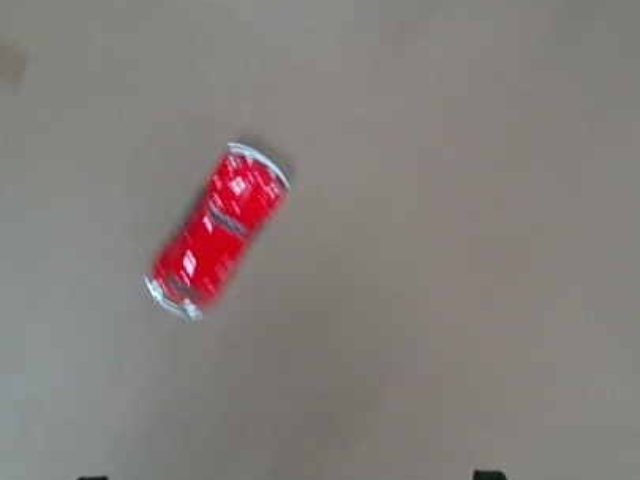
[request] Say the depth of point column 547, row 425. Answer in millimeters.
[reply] Looks like 480 mm.
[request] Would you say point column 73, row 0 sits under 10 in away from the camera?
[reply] Nope
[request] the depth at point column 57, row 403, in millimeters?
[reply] 424 mm.
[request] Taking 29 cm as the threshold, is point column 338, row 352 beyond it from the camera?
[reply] Yep
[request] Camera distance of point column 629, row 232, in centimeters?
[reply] 44.0 cm, roughly.
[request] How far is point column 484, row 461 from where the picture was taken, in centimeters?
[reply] Looks like 48.2 cm.
